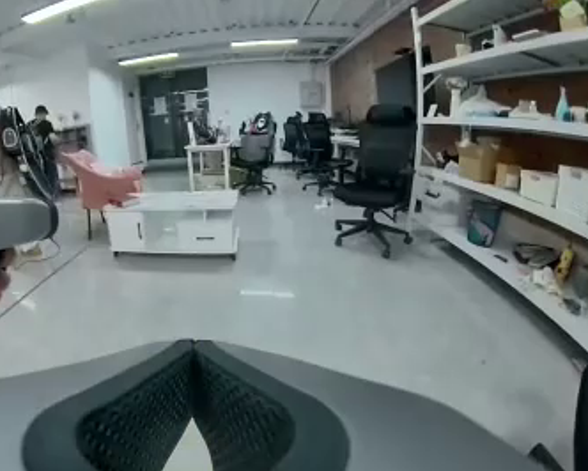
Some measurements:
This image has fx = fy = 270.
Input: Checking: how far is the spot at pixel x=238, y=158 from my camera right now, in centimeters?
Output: 413.9 cm
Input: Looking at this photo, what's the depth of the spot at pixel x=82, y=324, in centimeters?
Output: 108.7 cm
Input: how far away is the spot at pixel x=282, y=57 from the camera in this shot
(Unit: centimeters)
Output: 506.5 cm
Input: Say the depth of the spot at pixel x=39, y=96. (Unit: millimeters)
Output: 3048 mm
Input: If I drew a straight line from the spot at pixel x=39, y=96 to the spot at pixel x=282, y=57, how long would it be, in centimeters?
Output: 506.0 cm
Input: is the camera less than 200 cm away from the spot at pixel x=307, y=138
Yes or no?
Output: no
